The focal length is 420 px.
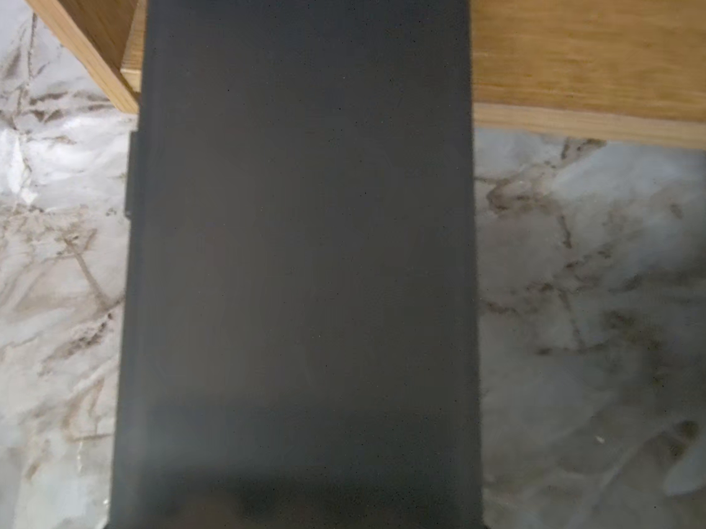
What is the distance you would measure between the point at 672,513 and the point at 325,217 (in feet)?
0.426

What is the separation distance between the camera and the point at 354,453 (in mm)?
74

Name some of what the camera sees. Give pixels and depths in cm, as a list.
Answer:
- black case [290, 252]: 8.1 cm

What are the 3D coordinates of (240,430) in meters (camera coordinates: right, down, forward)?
(-0.021, 0.028, 0.073)

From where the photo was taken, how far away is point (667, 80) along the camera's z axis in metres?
0.137

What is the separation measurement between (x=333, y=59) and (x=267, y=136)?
21 mm

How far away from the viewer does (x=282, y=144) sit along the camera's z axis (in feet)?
0.283

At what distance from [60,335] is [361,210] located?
0.417 ft

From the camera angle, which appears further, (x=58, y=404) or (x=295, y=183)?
(x=58, y=404)

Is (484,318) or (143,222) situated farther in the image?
(484,318)

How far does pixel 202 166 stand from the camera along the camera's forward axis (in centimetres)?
8.4

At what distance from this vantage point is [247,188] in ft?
0.275

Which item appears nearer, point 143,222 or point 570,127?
point 143,222

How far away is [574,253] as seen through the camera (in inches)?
5.80

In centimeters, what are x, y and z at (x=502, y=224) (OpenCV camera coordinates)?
(4.9, -1.2, 15.0)

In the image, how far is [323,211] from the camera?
8.4 centimetres

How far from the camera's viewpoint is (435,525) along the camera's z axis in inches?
2.86

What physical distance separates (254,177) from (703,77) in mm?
133
